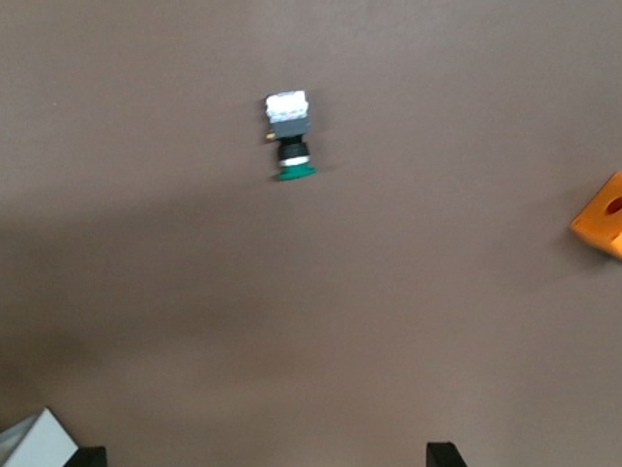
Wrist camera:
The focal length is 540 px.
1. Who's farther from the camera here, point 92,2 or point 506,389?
Point 506,389.
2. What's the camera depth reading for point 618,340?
60.3 centimeters.
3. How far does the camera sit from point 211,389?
58.6 centimeters.
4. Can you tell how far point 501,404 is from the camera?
61.4 centimeters.
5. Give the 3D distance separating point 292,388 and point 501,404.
24.1 centimeters.
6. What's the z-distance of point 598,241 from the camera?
52.1 centimeters.
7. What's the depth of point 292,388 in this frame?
59.2 centimeters.
